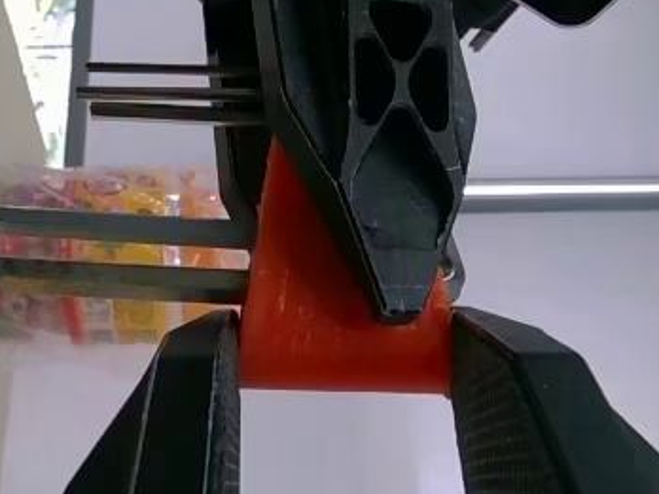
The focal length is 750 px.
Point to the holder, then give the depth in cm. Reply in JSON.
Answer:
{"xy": [339, 335], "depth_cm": 9.9}

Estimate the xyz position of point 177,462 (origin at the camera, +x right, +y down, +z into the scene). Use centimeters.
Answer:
(-1.4, 1.9, 6.5)

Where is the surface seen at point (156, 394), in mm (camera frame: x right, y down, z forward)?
(-17, 15, 73)

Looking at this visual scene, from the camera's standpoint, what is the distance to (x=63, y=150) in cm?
82.0

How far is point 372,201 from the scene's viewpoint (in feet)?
0.315

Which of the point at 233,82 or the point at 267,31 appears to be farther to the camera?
the point at 233,82

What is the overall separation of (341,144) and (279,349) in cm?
2.8

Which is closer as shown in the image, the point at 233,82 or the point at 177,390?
the point at 177,390

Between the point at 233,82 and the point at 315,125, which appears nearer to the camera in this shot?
the point at 315,125

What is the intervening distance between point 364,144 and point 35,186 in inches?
19.67

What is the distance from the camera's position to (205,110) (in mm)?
128

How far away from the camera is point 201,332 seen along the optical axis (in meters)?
0.089

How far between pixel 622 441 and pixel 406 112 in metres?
0.045

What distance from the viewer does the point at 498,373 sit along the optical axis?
0.082 m

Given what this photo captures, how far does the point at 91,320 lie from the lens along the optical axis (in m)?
0.531

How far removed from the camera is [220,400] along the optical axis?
7.6 cm

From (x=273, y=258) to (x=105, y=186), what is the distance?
47.4 cm

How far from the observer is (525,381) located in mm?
77
